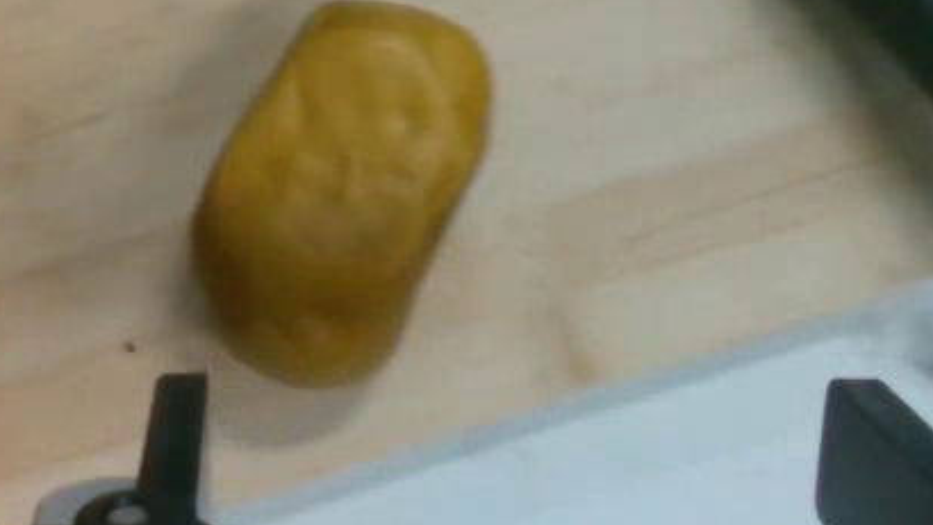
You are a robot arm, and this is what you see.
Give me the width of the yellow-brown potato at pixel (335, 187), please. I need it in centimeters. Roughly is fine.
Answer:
Around 5 cm, I'd say.
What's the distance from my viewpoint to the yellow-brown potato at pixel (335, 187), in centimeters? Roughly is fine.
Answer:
Roughly 30 cm from the viewpoint.
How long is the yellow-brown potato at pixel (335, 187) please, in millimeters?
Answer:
Approximately 88 mm.
